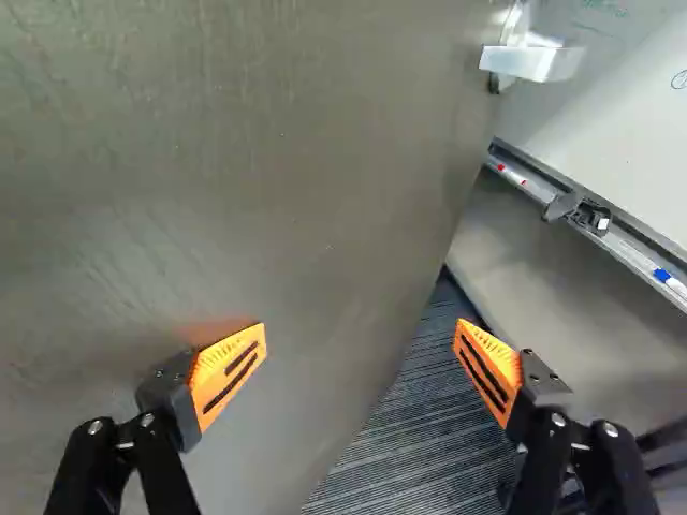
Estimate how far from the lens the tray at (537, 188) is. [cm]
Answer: 75.9cm
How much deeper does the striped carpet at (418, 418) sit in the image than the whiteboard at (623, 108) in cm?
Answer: 37.3cm
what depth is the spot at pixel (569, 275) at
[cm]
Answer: 86.8cm
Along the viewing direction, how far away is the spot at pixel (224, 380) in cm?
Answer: 13.9cm
